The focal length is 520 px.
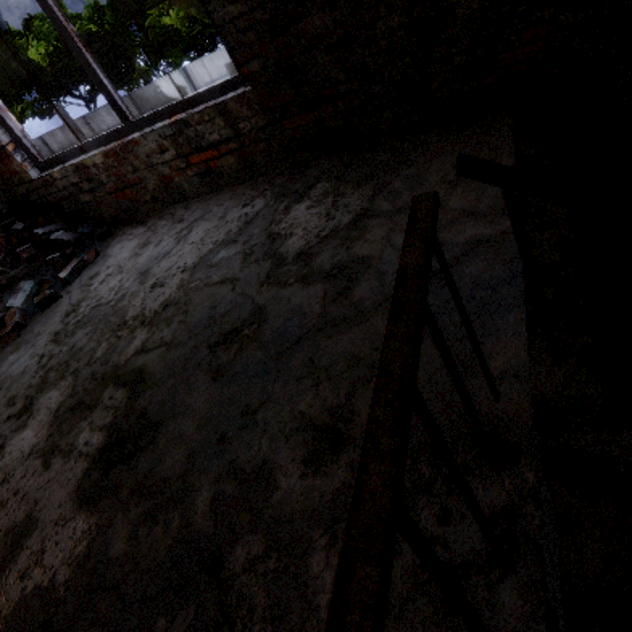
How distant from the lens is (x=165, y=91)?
20.1 metres

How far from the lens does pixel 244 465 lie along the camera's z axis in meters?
2.09

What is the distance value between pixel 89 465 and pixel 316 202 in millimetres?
2061

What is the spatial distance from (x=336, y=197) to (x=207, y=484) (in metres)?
2.02

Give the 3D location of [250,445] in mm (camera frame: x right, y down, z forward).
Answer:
(-265, 515, 2142)

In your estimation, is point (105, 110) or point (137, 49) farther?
point (137, 49)

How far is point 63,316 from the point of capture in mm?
3968

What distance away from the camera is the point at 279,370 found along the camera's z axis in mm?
2395

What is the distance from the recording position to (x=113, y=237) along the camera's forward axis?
15.8 feet

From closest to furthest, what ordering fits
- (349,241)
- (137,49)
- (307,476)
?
(307,476), (349,241), (137,49)

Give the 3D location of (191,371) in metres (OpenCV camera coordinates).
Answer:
(-0.65, 0.28, 2.70)

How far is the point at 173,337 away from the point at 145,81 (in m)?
26.0

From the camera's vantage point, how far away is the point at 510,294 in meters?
2.09

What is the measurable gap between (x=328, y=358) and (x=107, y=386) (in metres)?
1.41

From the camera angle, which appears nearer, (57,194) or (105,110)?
(57,194)

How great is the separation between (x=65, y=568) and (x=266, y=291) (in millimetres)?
1559

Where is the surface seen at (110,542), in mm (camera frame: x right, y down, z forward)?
(-807, 877, 2114)

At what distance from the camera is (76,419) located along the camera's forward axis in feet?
9.36

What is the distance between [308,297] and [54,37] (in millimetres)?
29840

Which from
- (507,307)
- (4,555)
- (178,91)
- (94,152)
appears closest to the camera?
(507,307)

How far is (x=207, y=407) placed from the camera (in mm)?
2439

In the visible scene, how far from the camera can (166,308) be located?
3318 mm

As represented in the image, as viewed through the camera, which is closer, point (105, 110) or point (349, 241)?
point (349, 241)
